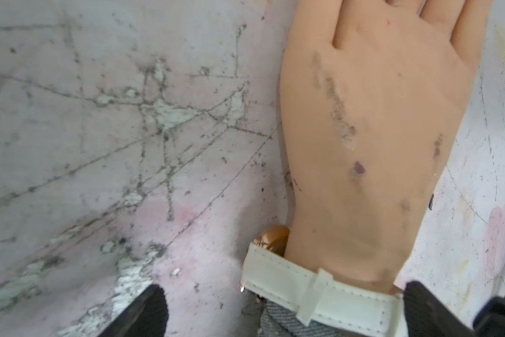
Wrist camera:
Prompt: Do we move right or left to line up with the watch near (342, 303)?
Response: Right

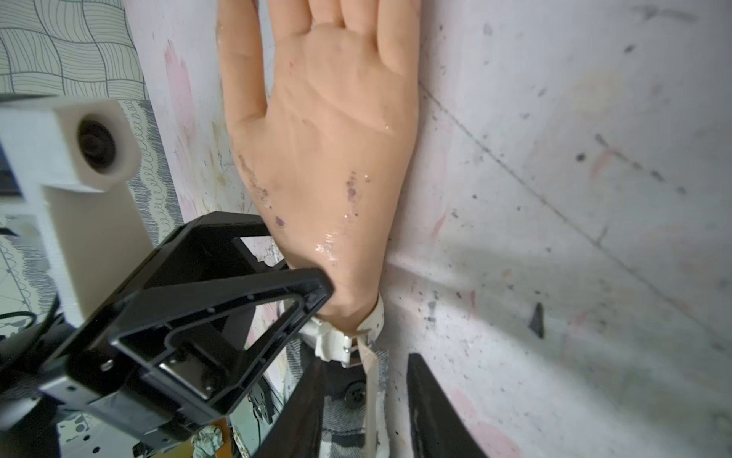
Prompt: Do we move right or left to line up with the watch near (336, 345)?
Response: Left

